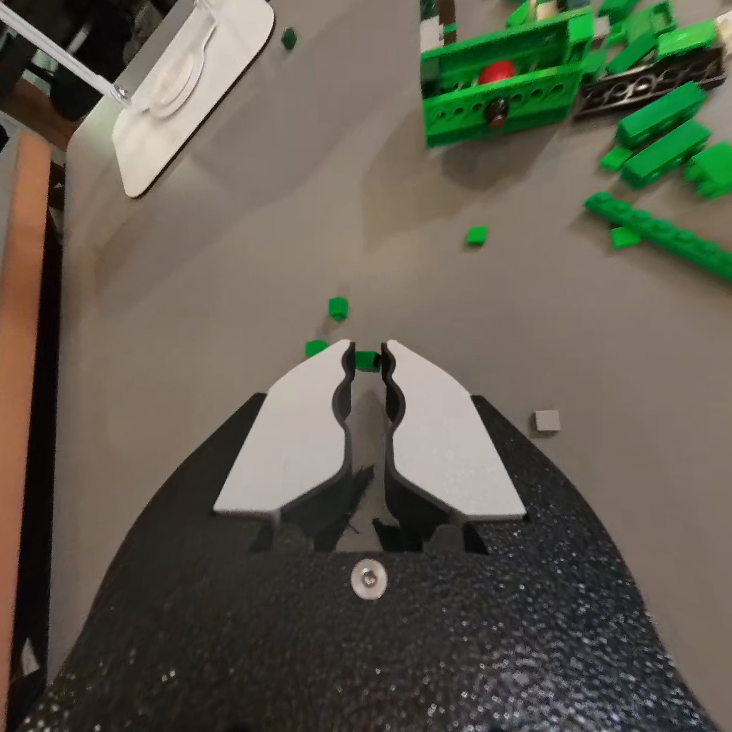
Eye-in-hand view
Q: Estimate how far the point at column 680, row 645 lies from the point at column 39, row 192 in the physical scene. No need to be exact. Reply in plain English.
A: Best guess: 68 cm.
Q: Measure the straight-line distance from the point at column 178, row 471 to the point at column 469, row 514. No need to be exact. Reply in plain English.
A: 7 cm or so.
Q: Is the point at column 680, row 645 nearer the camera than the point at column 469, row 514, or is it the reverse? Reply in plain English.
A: the point at column 469, row 514
